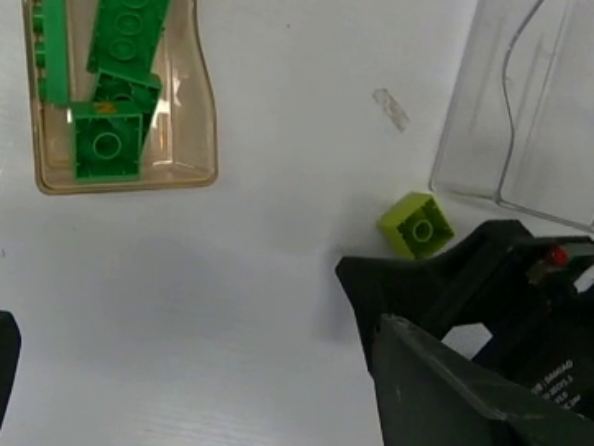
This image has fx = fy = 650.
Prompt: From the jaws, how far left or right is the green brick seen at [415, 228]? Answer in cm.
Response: 13.0 to the right

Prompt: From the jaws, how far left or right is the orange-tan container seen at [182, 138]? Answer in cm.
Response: 1.0 to the left

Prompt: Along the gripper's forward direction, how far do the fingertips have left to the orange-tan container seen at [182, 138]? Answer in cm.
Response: 19.1

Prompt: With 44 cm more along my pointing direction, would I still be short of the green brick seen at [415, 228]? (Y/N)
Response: N

